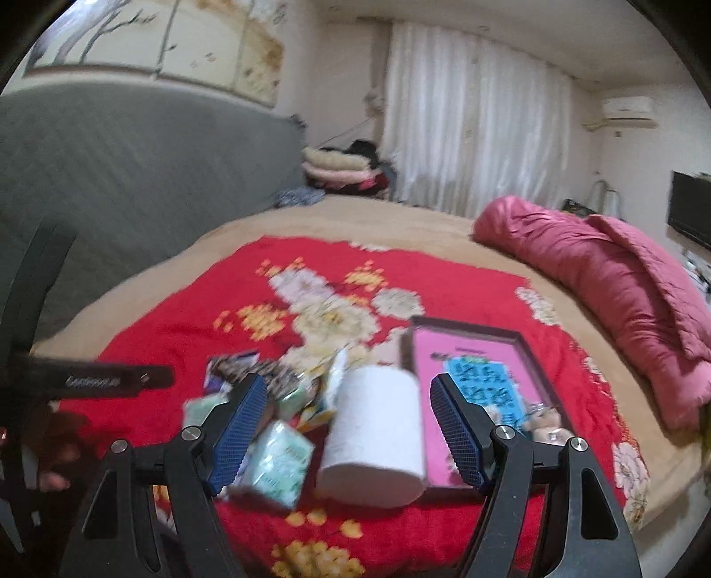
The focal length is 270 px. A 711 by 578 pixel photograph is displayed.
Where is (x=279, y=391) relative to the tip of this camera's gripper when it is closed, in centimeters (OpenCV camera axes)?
(-6.3, 3.9, 9.4)

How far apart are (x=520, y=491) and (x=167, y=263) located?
32.01 inches

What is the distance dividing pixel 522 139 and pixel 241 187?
2838mm

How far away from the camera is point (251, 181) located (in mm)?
1132

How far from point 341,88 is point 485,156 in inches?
65.59

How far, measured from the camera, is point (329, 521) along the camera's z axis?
0.186 m

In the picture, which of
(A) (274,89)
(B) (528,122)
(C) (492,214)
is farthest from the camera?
(B) (528,122)

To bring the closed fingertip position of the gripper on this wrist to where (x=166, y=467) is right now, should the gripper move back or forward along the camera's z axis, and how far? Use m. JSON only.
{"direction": "back", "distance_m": 0.076}

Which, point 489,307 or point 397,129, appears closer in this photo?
point 489,307

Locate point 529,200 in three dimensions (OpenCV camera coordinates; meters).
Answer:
(1.995, -1.167, 2.439)

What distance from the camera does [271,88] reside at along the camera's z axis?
1.412 meters

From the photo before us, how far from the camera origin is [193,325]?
1.303 ft

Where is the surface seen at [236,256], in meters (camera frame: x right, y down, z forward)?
(-0.301, -0.127, 0.673)

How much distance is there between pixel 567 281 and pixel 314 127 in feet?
8.736

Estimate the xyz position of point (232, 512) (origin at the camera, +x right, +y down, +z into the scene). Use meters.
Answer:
(-0.108, 0.190, 0.179)

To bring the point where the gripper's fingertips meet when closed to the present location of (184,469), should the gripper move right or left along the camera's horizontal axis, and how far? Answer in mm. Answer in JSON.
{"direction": "left", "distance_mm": 46}

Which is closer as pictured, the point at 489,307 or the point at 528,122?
the point at 489,307

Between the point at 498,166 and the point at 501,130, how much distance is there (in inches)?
16.70

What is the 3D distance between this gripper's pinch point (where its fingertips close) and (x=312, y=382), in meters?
0.213

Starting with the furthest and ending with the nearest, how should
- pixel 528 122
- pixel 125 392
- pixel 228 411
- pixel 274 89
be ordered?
1. pixel 528 122
2. pixel 274 89
3. pixel 125 392
4. pixel 228 411

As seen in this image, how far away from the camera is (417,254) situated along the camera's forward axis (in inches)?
30.83

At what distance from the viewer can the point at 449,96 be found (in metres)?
2.057

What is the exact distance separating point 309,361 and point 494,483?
0.332 meters

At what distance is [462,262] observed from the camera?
0.843 meters

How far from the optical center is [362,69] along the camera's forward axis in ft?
6.887

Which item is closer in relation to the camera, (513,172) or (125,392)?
(125,392)

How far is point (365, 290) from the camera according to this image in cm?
58.5
